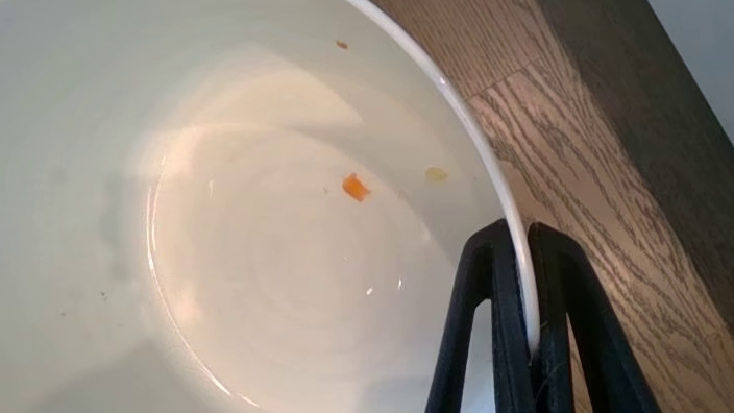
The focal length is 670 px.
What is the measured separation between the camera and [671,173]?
24.23 inches

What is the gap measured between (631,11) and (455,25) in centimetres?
17.1

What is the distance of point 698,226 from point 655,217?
4.2 cm

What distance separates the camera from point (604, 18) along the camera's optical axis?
642 millimetres

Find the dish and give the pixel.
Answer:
(112, 233)

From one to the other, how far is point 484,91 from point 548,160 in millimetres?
91

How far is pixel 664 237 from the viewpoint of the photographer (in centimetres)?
60.9

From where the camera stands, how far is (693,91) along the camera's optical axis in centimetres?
62.2

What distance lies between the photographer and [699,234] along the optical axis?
1.984 feet

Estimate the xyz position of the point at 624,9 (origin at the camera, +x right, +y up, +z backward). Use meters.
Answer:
(0.249, 0.191, -0.640)

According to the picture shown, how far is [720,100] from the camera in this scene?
0.494m

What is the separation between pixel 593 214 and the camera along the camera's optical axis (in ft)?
2.040

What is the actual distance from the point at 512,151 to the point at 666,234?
0.550 ft

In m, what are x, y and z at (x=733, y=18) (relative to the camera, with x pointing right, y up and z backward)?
(0.242, 0.125, -0.425)

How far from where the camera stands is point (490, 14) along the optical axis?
0.658 metres
